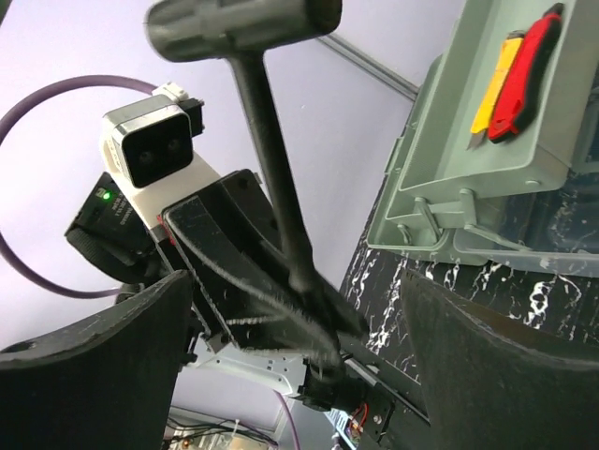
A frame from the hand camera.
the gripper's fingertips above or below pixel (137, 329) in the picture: above
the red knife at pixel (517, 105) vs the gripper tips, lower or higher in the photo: higher
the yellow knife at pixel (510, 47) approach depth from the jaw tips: 326 millimeters
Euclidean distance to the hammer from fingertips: 97 millimeters
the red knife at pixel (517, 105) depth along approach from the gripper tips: 228 millimeters
